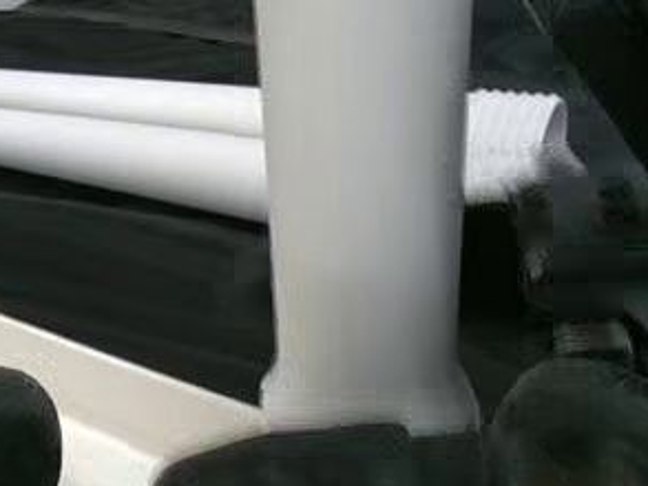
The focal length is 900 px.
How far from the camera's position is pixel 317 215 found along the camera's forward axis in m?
0.161

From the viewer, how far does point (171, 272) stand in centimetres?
35.5

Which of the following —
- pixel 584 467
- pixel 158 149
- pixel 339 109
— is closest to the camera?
pixel 584 467

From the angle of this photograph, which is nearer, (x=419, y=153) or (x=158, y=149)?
(x=419, y=153)

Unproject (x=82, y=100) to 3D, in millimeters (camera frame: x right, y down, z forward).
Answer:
(-115, -68, 428)

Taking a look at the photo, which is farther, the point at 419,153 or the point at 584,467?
the point at 419,153

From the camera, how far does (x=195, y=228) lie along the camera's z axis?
1.219 ft

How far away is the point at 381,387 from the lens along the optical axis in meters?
0.172

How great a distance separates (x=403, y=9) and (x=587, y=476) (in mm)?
86

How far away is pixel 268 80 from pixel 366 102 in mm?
19

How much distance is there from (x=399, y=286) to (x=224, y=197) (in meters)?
0.203

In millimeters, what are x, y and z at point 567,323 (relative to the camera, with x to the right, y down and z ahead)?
(43, 15, 166)

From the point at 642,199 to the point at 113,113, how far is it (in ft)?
0.997

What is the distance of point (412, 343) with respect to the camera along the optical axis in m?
0.169

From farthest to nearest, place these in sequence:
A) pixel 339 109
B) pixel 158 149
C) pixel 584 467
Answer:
pixel 158 149 → pixel 339 109 → pixel 584 467

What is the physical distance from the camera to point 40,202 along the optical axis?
39.9 centimetres

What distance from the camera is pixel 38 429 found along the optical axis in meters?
0.090

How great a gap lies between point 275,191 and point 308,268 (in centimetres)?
1.5

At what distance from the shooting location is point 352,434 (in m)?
0.156

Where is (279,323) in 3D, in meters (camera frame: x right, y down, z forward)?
(-0.009, 0.016, 0.179)

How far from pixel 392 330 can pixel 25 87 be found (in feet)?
1.094

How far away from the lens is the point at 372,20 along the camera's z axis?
0.485 feet
